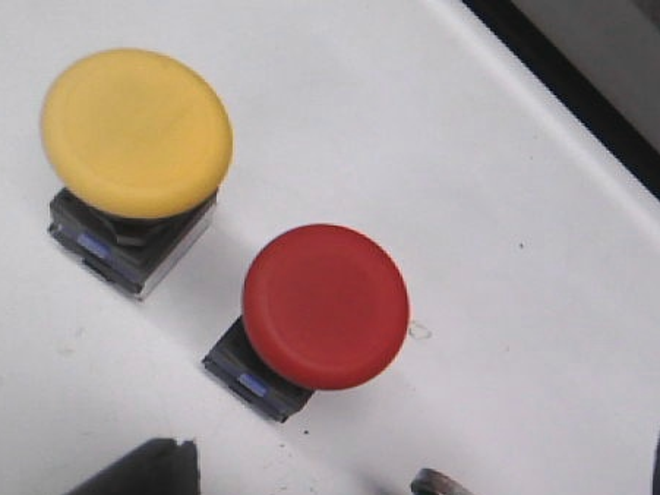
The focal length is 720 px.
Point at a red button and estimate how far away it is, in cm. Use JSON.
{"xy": [325, 296], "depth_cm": 16.1}
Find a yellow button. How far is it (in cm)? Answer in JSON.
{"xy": [136, 128], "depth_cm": 15.3}
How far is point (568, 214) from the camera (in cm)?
28.3
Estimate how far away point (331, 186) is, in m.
0.248
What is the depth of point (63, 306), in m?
0.209
